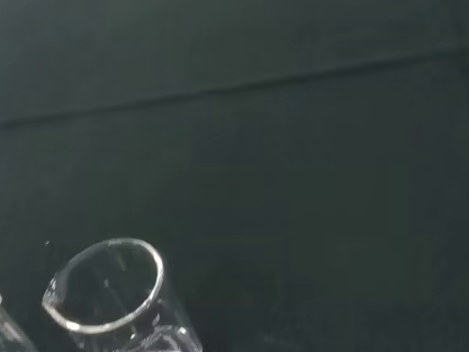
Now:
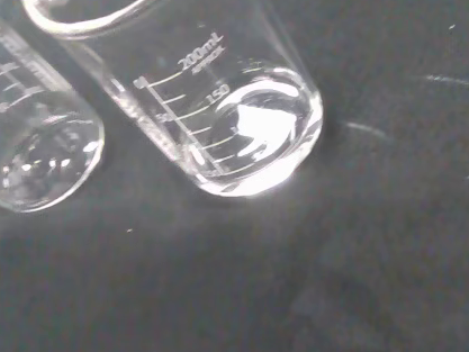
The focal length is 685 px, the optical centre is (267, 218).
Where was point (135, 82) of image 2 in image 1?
out of view
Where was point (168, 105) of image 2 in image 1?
out of view
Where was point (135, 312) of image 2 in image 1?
out of view
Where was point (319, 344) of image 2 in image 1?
out of view
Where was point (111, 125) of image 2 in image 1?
out of view
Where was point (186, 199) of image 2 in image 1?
out of view
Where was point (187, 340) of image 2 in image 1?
out of view
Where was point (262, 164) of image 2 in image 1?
out of view
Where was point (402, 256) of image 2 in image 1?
out of view
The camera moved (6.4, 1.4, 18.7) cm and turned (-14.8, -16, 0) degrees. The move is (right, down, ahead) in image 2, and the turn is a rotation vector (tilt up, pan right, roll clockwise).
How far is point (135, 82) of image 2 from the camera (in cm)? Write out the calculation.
Same point in image 1: out of view, so can't triangulate
Depth ≈ 21.7 cm
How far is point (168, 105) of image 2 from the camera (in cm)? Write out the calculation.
Same point in image 1: out of view, so can't triangulate
Depth ≈ 22.5 cm
